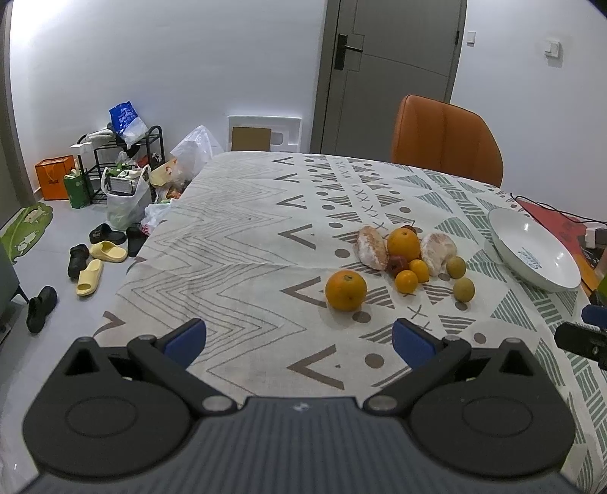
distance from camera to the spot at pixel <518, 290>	30 cm
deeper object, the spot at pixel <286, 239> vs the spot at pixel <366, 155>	the spot at pixel <366, 155>
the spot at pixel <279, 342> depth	23 cm
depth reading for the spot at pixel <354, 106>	156 cm
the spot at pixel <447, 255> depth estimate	33 cm
